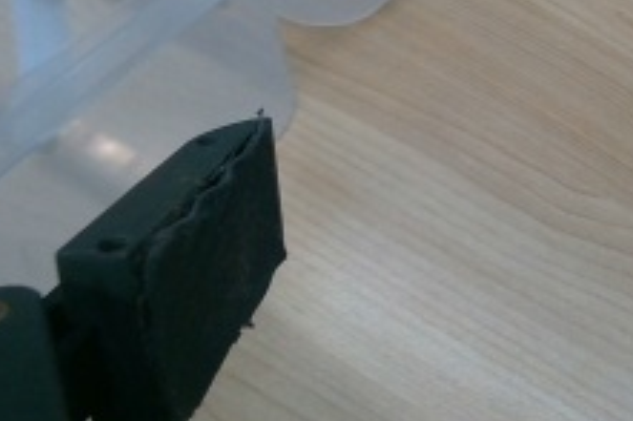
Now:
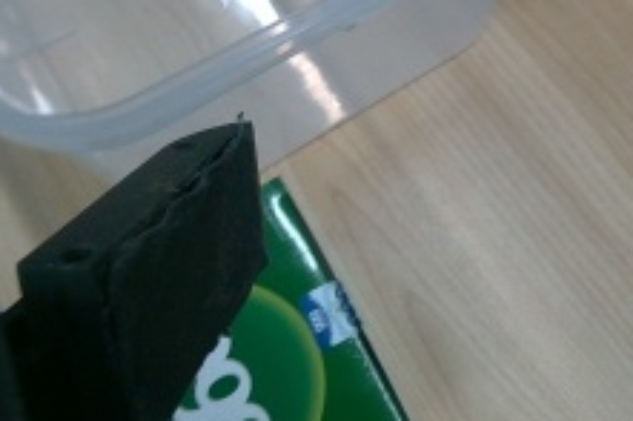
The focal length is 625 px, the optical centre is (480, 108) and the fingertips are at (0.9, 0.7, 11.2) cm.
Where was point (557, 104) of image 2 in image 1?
[398, 156]
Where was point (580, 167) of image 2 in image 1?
[444, 213]
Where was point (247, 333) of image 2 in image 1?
out of view
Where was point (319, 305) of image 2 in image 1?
out of view
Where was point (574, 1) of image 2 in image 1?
[385, 45]
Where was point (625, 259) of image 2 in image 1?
[527, 293]
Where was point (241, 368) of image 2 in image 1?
out of view
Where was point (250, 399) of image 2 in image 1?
out of view
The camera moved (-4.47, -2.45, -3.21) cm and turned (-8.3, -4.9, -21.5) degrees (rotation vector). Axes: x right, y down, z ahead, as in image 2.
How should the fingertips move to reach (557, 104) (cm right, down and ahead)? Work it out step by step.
Match in image 1: (398, 156)
Lens distortion: small
Corrected for the turn = (398, 156) rotated by (8.3, 4.9, 21.5) degrees = (456, 44)
Disparity in x = 456 - 557 = -101 px
Pixels from centre = 456 - 480 = -24 px
Depth = (focal length × move right - pixels from centre × move ahead) / disparity = (625 × (-4.47) - (-24) × (-3.21)) / (-101) = (-2793.75 - 77.04) / (-101) = -2870.79 / (-101) = 28.4 cm
Right of the camera = (x - centre x) × depth / focal length = (557 - 480) × 28.4 / 625 = 3.5 cm
Down from the camera = (y - centre y) × depth / focal length = (104 - 108) × 28.4 / 625 = -0.2 cm
Offset = (right, down, depth) - fingertips = (3.5, -0.2, 28.4) - (0.9, 0.7, 11.2) = (2.6, -0.9, 17.2) cm
Between the fingers? no
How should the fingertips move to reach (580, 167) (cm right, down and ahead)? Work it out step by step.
Match in image 1: (444, 213)
Lens distortion: small
Corrected for the turn = (444, 213) rotated by (8.3, 4.9, 21.5) degrees = (478, 113)
Disparity in x = 478 - 580 = -102 px
Pixels from centre = 478 - 480 = -2 px
Depth = (focal length × move right - pixels from centre × move ahead) / disparity = (625 × (-4.47) - (-2) × (-3.21)) / (-102) = (-2793.75 - 6.42) / (-102) = -2800.17 / (-102) = 27.5 cm
Right of the camera = (x - centre x) × depth / focal length = (580 - 480) × 27.5 / 625 = 4.4 cm
Down from the camera = (y - centre y) × depth / focal length = (167 - 108) × 27.5 / 625 = 2.6 cm
Offset = (right, down, depth) - fingertips = (4.4, 2.6, 27.5) - (0.9, 0.7, 11.2) = (3.5, 1.9, 16.3) cm
Between the fingers? no
